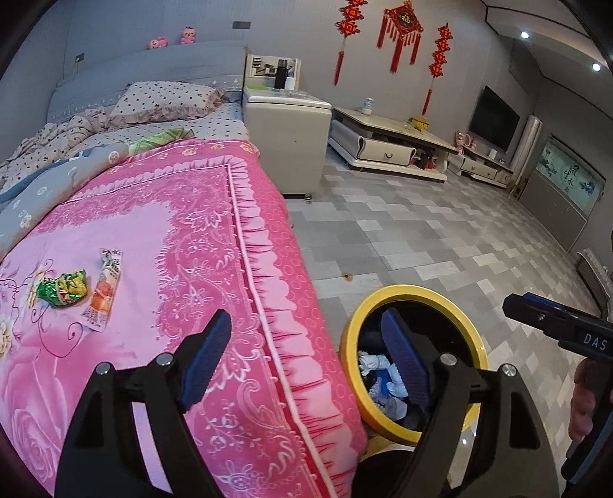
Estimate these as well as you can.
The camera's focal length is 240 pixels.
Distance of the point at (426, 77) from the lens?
It's 2.01 meters away.
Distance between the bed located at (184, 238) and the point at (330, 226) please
It's about 1.02 meters.
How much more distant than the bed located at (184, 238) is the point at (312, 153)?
Something like 0.91 meters.
